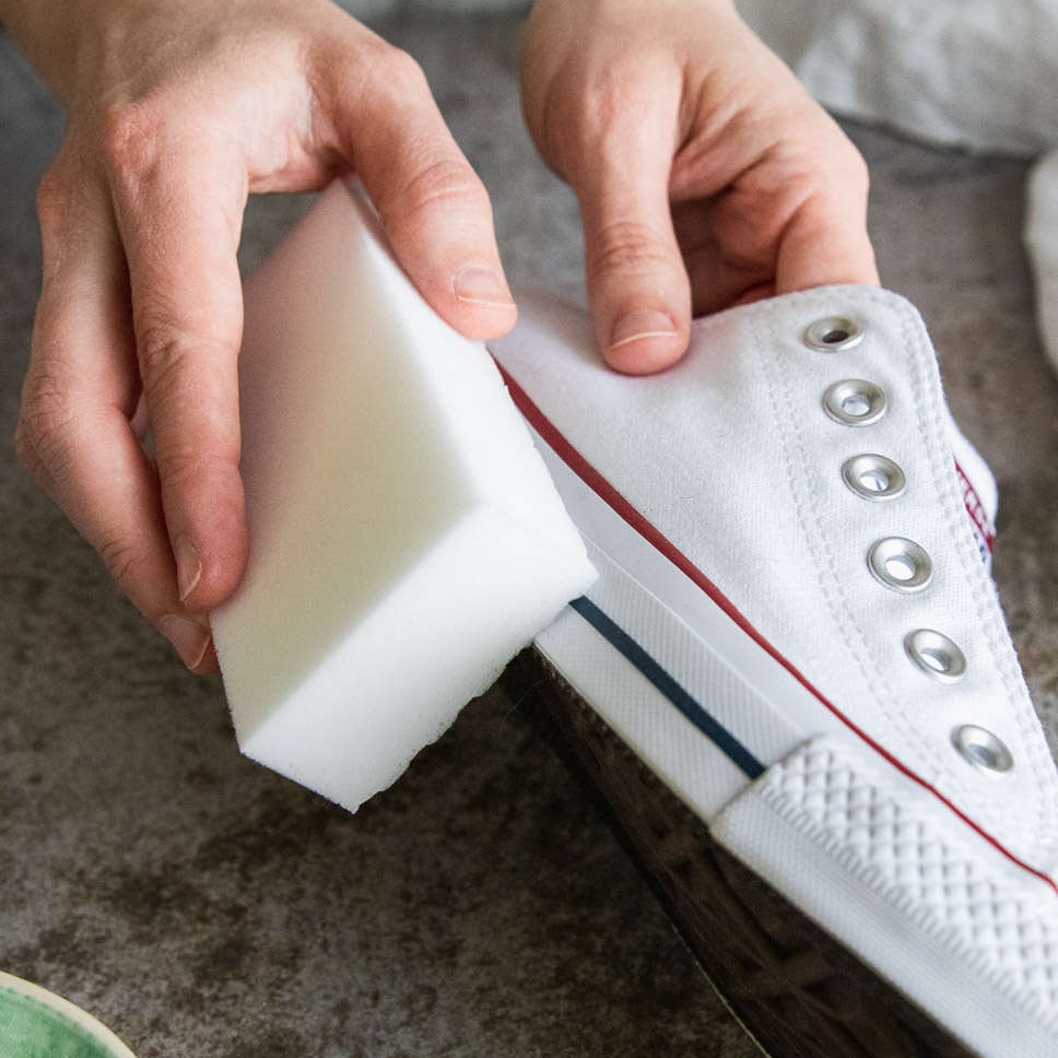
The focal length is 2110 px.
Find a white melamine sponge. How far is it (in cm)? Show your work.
Pixel: (378, 515)
Endpoints: (342, 185), (384, 787)
Apparent size = √((384 − 342)² + (787 − 185)²) = 603 px
Physical size ≈ 11.1 cm
Depth = focal length × physical size / apparent size = 2110 × 11.1 / 603 = 38.8 cm
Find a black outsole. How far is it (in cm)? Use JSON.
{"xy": [878, 1048], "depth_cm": 35.9}
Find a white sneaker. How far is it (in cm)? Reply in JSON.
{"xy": [880, 800], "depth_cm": 36.6}
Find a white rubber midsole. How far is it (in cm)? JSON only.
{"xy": [915, 935], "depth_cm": 35.3}
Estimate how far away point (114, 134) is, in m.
0.418
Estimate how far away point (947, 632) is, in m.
0.410
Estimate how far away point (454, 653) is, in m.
0.388
